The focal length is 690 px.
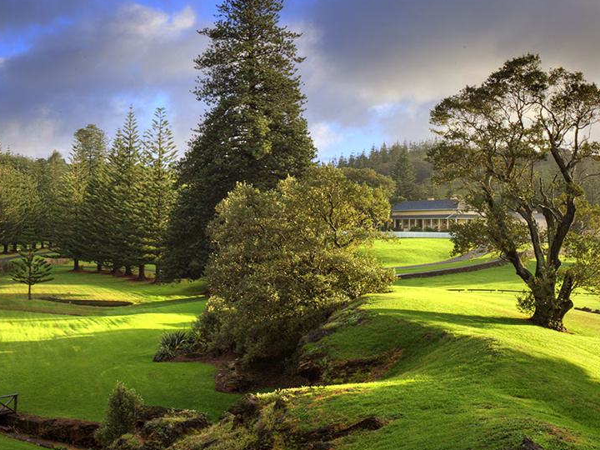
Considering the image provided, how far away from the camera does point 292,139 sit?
181ft

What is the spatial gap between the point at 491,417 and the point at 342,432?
300cm

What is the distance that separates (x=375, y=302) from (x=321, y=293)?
2961mm

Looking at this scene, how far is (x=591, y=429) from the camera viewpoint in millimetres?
14147

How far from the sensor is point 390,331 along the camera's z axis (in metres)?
24.6

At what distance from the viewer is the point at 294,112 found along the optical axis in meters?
56.0

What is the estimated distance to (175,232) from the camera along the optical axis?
54.9 meters

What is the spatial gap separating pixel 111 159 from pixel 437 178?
176 feet

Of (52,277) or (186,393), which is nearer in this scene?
(186,393)

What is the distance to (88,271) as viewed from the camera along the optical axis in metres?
71.2

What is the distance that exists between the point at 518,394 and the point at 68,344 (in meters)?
23.7

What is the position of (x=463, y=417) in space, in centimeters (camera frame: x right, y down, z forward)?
(314, 368, 1373)

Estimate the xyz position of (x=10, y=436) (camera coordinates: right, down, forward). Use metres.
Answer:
(-9.10, 6.54, 21.91)

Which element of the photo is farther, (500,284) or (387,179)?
(500,284)

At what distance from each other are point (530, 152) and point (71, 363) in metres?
21.1

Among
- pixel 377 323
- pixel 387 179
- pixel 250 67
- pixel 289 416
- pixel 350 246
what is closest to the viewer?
pixel 289 416

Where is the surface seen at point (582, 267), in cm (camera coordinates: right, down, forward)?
(1087, 158, 2704)

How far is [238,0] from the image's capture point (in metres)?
55.7

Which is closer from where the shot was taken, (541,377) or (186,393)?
(541,377)

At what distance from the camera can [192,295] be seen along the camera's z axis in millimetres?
52816

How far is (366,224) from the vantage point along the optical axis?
101 feet

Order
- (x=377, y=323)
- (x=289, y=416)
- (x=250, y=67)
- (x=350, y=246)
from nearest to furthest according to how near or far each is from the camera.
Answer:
(x=289, y=416) → (x=377, y=323) → (x=350, y=246) → (x=250, y=67)

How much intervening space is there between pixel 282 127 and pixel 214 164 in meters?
6.23
